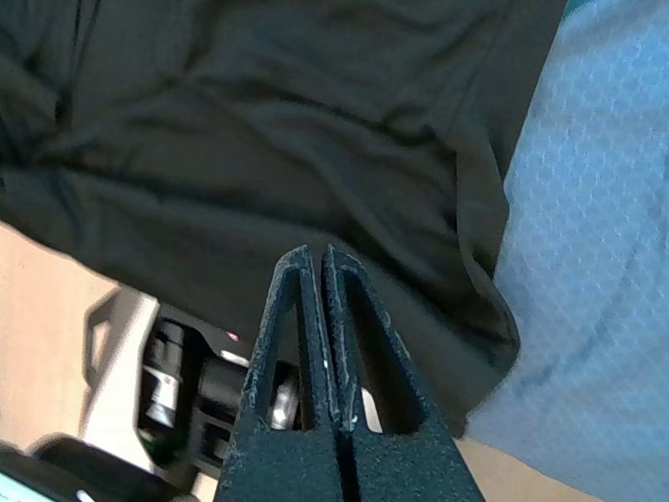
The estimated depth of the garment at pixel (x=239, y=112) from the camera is 31.0 cm.
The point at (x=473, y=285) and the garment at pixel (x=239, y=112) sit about 16.5 cm from each other.
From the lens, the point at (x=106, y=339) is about 82.5 cm away.
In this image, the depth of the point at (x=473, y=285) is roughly 29.6 cm.
